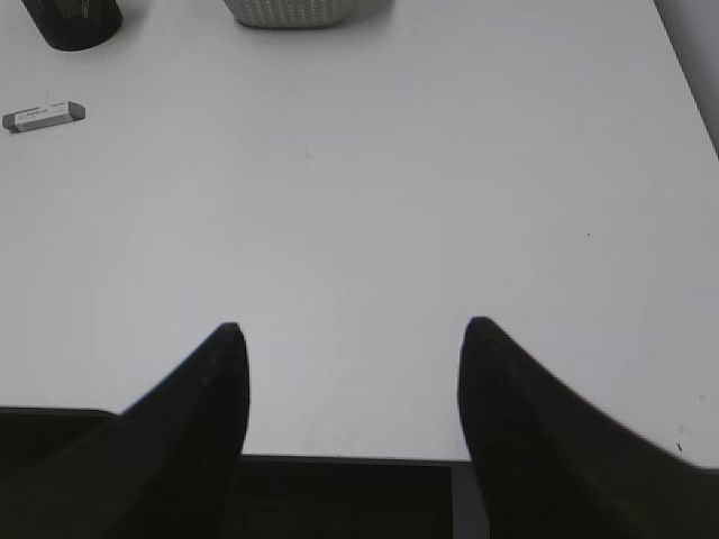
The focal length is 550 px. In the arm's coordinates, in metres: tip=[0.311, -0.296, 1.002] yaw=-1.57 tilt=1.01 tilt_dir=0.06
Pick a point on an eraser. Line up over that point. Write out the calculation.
Eraser: at (61, 112)
Going straight down, the gripper lands at: (382, 512)
Offset right in the image ~ -0.259 m
Offset up in the image ~ 0.309 m
Image right, in the arm's axes = (cos(yaw), sin(yaw)) = (cos(-1.57), sin(-1.57)) = (0.001, -1.000)
Image up, in the arm's axes = (-sin(yaw), cos(yaw)) = (1.000, 0.001)
Move = offset right * image right + offset up * image up = -0.259 * (0.001, -1.000) + 0.309 * (1.000, 0.001) = (0.309, 0.259) m
New position = tip + move = (0.311, -0.296) + (0.309, 0.259) = (0.620, -0.037) m
Length of the move = sqrt(0.309**2 + 0.259**2) = 0.403 m
Lined up to begin with (within 0.02 m)? 0.403 >= 0.02, so no
